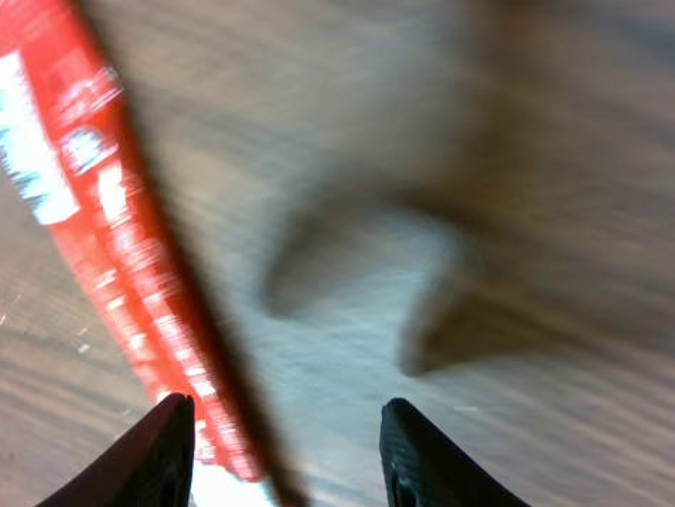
- camera-to-point at (221,353) distance (millimetres): 117
- range to the point at (176,384) (millimetres): 115
- depth reading for the point at (490,300) (millimetres): 91
- the point at (29,187) camera range (millimetres): 92
- the point at (629,368) z distance from camera (millimetres): 91
